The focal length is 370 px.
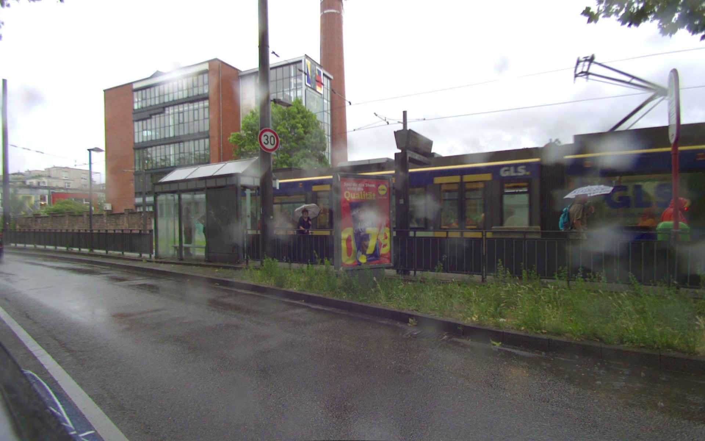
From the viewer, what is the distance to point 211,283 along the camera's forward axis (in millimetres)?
9241

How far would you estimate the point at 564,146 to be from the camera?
8.88 meters

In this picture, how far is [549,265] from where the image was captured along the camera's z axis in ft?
21.7

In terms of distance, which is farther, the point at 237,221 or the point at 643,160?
the point at 237,221

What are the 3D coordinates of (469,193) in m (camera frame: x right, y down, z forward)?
(3.26, -0.68, 9.79)

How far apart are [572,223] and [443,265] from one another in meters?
2.56

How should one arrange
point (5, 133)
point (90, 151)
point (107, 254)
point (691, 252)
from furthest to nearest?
point (5, 133), point (90, 151), point (107, 254), point (691, 252)

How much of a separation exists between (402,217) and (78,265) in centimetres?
1330

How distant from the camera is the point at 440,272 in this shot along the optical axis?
751 centimetres

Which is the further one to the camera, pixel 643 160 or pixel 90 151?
pixel 90 151

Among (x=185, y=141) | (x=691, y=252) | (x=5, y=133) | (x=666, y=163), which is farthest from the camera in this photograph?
(x=185, y=141)

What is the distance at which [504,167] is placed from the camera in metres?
9.33

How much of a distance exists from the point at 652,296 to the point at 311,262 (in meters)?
6.56

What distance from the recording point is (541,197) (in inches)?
354

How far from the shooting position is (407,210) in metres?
8.00

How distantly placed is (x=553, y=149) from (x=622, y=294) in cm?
442

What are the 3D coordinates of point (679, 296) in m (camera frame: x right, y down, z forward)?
(4.68, 1.05, 5.16)

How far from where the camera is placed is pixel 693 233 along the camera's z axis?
5.88 metres

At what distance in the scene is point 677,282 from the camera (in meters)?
5.72

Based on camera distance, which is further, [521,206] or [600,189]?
[521,206]

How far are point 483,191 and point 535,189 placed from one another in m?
1.20

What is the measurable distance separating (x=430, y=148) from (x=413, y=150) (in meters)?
1.06

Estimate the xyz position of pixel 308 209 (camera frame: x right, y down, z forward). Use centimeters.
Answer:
(-119, -29, 1119)
